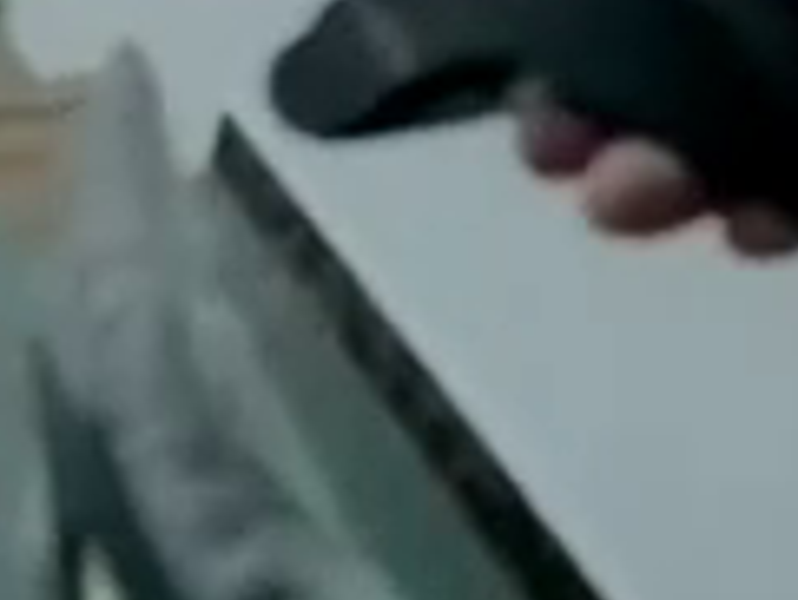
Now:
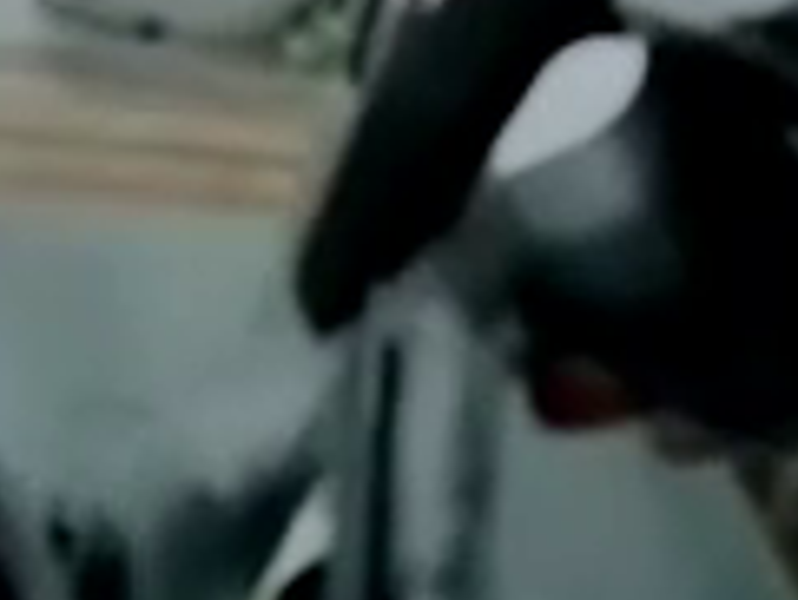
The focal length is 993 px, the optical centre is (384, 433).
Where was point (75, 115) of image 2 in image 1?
out of view
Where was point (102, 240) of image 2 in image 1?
out of view
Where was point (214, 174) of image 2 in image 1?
out of view
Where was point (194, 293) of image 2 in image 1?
out of view
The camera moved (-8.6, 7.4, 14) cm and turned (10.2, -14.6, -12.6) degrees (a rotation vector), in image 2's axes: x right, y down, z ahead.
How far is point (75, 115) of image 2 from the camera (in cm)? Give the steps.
In image 1: out of view, so can't triangulate
Estimated depth ≈ 112.2 cm
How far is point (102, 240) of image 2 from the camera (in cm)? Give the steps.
In image 1: out of view, so can't triangulate
Estimated depth ≈ 79.5 cm
